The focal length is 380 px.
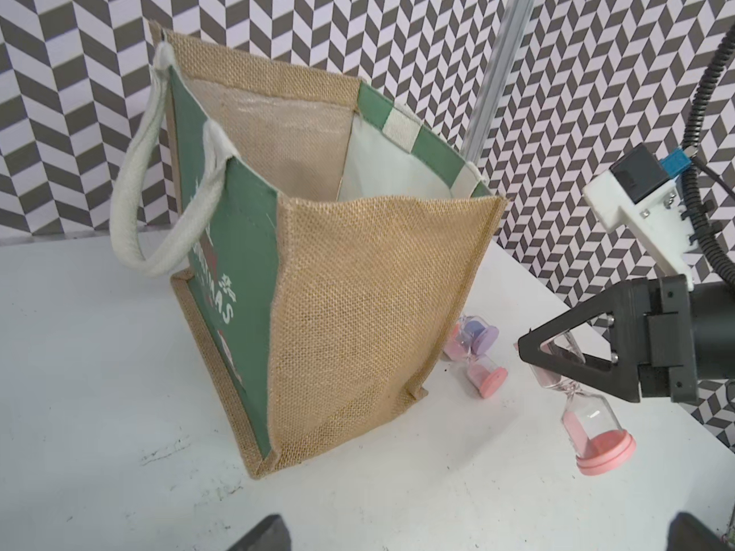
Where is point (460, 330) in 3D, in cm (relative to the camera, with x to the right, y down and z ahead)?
(12.0, 6.6, 46.6)

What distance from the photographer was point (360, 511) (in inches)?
12.38

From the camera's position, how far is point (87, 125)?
0.467 metres

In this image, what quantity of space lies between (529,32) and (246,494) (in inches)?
30.20

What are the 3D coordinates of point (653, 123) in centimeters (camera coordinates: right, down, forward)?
(43.8, -22.1, 52.0)

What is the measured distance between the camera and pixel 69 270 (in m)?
0.445

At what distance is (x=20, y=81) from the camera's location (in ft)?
1.405

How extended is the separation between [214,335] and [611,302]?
1.140 feet

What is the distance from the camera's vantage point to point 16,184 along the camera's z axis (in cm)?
46.5

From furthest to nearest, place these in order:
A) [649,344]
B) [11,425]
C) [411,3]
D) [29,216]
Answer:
[411,3]
[29,216]
[11,425]
[649,344]

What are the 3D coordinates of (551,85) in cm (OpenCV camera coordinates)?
(32.8, -31.7, 64.1)

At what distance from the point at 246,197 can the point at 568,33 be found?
0.646 m

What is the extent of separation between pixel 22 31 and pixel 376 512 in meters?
0.490

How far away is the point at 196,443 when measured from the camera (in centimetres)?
33.6

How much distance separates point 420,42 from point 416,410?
0.521 meters

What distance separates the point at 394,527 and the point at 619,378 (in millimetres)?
218

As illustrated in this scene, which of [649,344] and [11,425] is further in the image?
[11,425]

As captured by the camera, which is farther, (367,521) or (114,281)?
(114,281)

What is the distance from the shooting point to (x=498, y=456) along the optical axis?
37.2 centimetres

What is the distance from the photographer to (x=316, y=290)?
0.244m

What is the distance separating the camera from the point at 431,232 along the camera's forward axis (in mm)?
269

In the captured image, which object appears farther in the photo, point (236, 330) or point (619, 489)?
point (619, 489)

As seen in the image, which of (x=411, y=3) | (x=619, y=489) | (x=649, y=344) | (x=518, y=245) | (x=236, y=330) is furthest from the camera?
(x=518, y=245)
